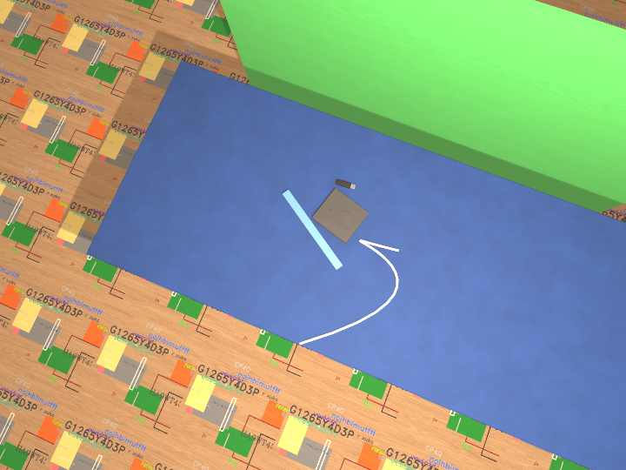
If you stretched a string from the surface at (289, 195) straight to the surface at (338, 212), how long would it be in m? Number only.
0.140
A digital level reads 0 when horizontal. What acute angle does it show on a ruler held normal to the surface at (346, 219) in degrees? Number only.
90
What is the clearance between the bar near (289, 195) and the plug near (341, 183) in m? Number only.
0.112
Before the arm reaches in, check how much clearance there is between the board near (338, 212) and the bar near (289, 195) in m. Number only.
0.007
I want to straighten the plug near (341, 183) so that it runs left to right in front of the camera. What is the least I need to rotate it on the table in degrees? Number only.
18
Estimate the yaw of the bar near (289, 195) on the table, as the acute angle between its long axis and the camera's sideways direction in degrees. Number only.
55
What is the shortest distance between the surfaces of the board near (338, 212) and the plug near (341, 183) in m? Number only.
0.012
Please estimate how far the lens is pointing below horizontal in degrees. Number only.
80
